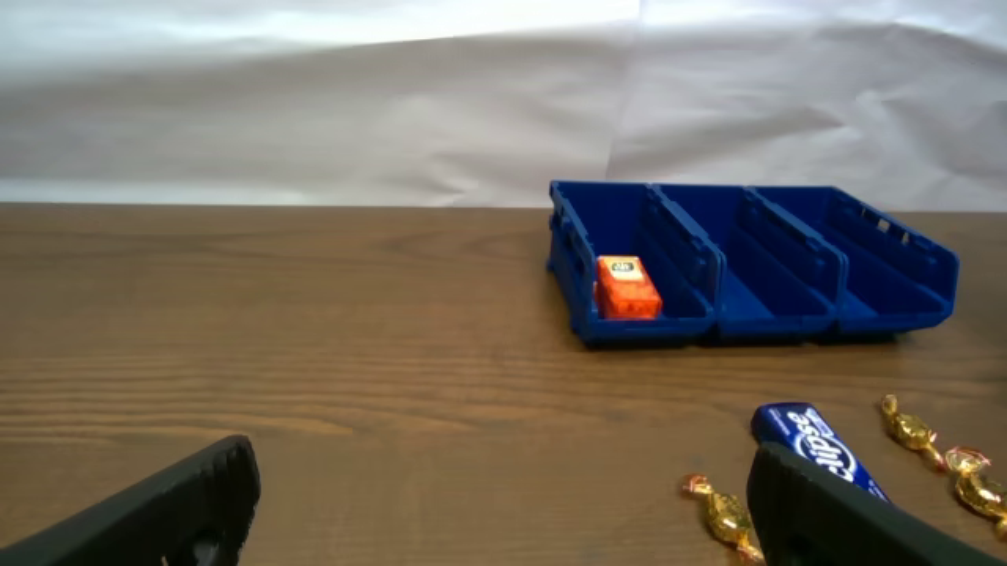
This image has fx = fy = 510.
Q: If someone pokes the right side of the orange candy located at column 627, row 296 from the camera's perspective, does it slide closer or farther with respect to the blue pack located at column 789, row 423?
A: Farther
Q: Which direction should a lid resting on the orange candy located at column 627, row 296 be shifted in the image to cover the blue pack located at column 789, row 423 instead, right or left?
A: Right
